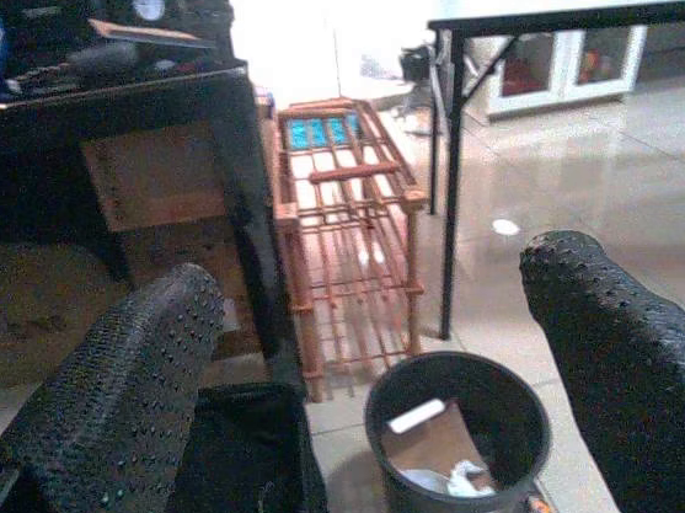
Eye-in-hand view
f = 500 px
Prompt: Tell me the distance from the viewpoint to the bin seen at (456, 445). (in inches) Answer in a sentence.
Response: Along the camera's viewing axis, the bin seen at (456, 445) is 29.5 inches out.

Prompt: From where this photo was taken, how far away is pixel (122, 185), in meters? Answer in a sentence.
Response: The distance between the lens and pixel (122, 185) is 0.766 meters.

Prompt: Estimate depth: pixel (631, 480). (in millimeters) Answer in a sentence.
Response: From the viewpoint of this photo, pixel (631, 480) is 70 millimeters away.

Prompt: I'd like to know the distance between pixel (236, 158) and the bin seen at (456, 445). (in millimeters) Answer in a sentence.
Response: Going straight from pixel (236, 158) to the bin seen at (456, 445) covers 527 millimeters.

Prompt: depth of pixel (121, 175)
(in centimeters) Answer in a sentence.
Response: The estimated depth of pixel (121, 175) from the camera is 75.6 centimeters.

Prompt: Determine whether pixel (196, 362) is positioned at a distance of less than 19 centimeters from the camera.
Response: yes

